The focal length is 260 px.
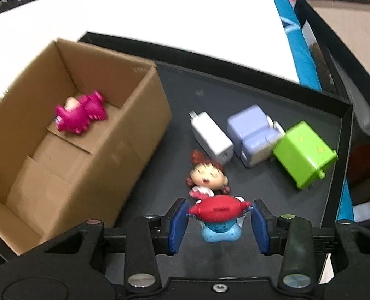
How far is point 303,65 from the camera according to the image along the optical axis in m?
0.35

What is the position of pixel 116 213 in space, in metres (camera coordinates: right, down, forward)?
(-0.067, 0.060, 0.242)

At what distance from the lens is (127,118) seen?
0.703ft

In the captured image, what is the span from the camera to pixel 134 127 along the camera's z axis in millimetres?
229

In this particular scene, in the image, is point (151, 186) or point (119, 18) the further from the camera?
point (119, 18)

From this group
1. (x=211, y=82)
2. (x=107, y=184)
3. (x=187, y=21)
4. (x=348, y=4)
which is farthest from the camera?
(x=348, y=4)

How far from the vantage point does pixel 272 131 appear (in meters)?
0.26

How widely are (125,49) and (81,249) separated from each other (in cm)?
37.4

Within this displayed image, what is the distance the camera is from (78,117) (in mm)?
295

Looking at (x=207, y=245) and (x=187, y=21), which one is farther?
(x=187, y=21)

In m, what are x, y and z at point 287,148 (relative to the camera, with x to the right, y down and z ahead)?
(0.103, -0.002, 0.254)

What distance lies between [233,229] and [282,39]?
34.8 cm

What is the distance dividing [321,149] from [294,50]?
0.21 m

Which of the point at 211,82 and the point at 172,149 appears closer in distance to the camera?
the point at 172,149

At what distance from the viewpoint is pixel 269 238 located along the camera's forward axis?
0.310 feet

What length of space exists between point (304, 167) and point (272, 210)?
6.1 centimetres

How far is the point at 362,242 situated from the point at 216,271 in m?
0.20

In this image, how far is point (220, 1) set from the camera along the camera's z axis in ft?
1.44

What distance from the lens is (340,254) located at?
0.228 feet

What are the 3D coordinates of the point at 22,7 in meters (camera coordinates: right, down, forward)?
(-0.455, -0.374, 0.538)

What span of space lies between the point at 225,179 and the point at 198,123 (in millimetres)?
67

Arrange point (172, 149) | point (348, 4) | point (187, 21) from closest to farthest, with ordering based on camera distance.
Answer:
1. point (172, 149)
2. point (187, 21)
3. point (348, 4)

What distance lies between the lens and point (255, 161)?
28.0 centimetres
